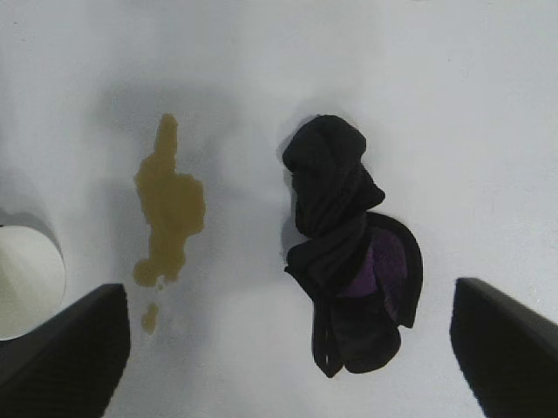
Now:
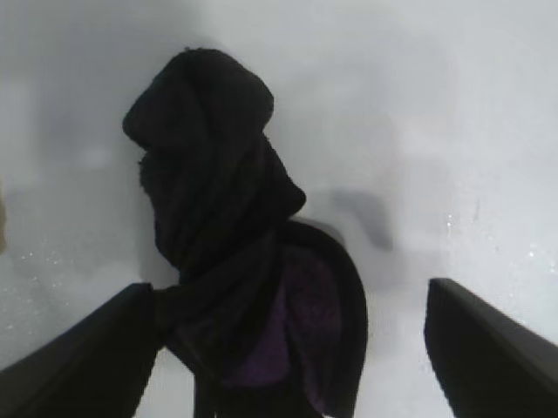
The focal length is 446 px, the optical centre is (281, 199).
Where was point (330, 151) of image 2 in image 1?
[399, 172]
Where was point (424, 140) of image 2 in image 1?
[457, 165]
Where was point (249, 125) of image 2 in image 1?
[353, 154]
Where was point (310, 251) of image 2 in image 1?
[387, 229]
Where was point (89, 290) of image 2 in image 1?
[251, 255]
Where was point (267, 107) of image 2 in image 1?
[362, 145]
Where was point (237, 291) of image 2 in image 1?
[347, 243]
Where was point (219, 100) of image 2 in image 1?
[337, 141]
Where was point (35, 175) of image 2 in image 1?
[223, 187]
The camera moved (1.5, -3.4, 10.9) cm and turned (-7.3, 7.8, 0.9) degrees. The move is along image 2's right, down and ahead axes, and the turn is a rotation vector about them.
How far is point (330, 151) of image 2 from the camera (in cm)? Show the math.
In image 1: (399, 172)
Lens distortion: small
Corrected for the turn = (399, 172) rotated by (7.3, -7.8, -0.9) degrees = (336, 114)
Disparity in y = 114 - 151 = -37 px
Pixels from centre = 114 - 199 = -85 px
Depth = (focal length * move down - pixels from centre * move ahead) / disparity = (446 * (-3.4) - (-85) * 10.9) / (-37) = (-1516.4 - (-926.5)) / (-37) = -589.9 / (-37) = 15.9 cm
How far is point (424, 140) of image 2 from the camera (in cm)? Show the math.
In image 1: (457, 165)
Lens distortion: small
Corrected for the turn = (457, 165) rotated by (7.3, -7.8, -0.9) degrees = (391, 107)
Disparity in x = 391 - 424 = -33 px
Pixels from centre = 391 - 281 = 110 px
Depth = (focal length * move right - pixels from centre * move ahead) / disparity = (446 * 1.5 - 110 * 10.9) / (-33) = (669 - 1199) / (-33) = -530 / (-33) = 16.1 cm
